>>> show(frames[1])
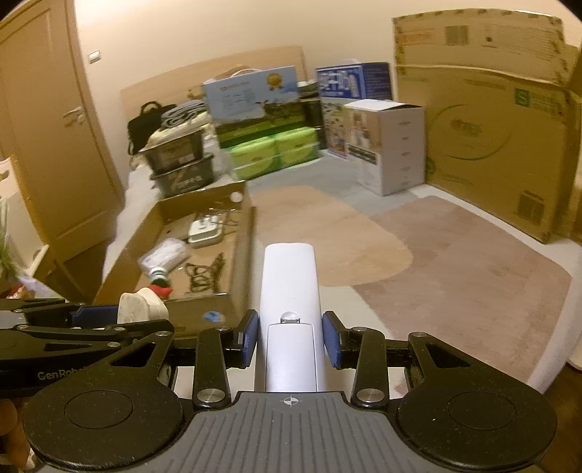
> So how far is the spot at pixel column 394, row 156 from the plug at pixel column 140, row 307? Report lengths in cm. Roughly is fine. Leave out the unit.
51
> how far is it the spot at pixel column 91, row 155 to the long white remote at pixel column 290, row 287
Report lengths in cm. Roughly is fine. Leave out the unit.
199
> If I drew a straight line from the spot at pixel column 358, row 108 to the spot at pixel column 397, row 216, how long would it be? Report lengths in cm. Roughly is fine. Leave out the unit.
23
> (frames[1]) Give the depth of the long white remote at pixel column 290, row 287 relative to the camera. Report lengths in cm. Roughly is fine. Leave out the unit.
16
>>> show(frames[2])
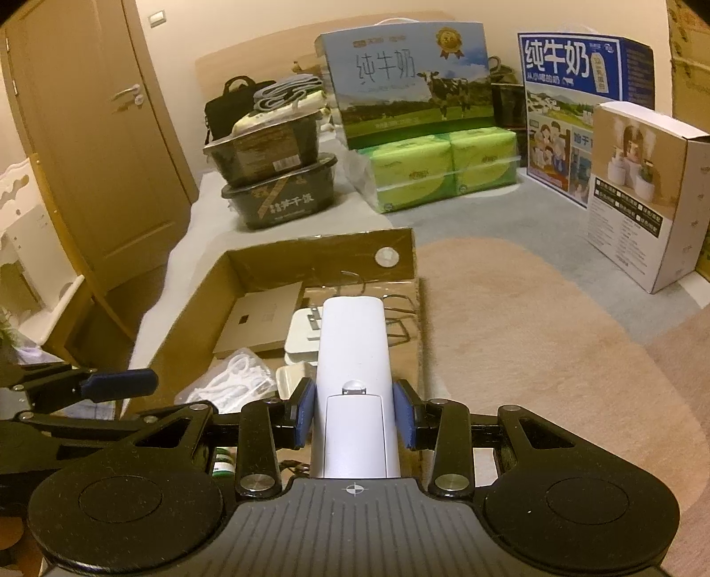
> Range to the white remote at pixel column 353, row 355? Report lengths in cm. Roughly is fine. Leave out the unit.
16
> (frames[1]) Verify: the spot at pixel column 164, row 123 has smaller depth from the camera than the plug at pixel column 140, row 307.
No
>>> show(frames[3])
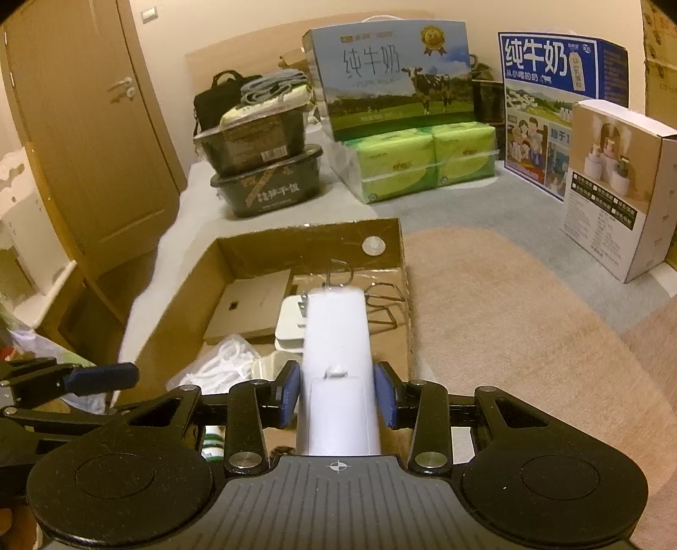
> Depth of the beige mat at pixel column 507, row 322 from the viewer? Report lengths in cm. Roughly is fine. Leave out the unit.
26
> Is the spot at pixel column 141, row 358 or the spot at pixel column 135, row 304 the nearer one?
spot at pixel column 141, row 358
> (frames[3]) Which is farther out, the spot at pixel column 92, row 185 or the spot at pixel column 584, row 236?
spot at pixel column 92, row 185
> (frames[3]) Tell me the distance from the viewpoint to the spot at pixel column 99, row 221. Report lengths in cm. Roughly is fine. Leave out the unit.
147
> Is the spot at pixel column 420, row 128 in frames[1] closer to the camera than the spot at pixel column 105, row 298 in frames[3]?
Yes
